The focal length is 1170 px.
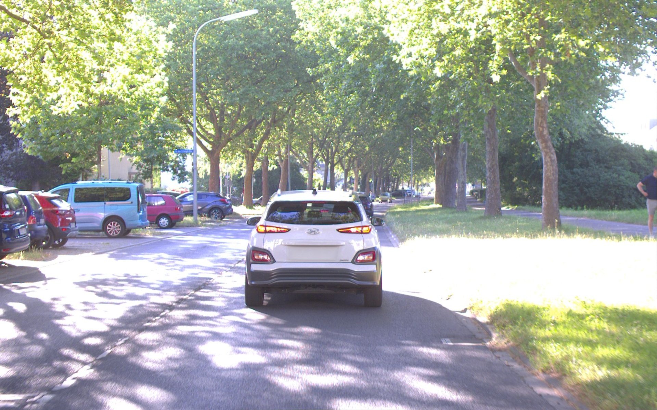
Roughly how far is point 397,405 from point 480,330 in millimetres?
4963

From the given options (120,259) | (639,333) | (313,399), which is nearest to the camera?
(313,399)

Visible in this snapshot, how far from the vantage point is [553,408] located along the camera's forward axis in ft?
27.1

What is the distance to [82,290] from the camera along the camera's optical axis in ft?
60.6

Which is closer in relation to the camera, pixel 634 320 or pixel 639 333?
pixel 639 333

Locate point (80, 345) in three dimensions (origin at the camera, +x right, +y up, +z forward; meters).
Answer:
(-2.48, -1.45, 11.83)

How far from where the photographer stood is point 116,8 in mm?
27131

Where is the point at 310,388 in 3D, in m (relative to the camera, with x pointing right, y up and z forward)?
(-0.13, -1.46, 9.16)

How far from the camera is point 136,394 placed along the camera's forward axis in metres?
8.92

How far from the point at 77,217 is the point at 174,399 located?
74.8 ft

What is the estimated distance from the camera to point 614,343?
1035 cm

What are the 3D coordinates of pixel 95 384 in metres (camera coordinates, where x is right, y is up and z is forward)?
(-1.84, -1.46, 9.38)

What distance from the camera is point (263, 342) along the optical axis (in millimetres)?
12060

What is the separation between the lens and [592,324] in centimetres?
1181

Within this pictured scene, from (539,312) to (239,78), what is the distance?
5472 cm

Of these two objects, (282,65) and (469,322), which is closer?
(469,322)

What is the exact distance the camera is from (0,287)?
18.9 metres

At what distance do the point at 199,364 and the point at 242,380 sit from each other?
0.92 metres

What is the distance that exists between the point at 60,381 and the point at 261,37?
177ft

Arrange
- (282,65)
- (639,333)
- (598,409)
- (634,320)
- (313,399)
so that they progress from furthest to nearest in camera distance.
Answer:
(282,65) → (634,320) → (639,333) → (313,399) → (598,409)

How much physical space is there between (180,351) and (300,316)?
3471 mm

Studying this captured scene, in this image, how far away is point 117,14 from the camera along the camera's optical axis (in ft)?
93.6

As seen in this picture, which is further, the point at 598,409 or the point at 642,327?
the point at 642,327
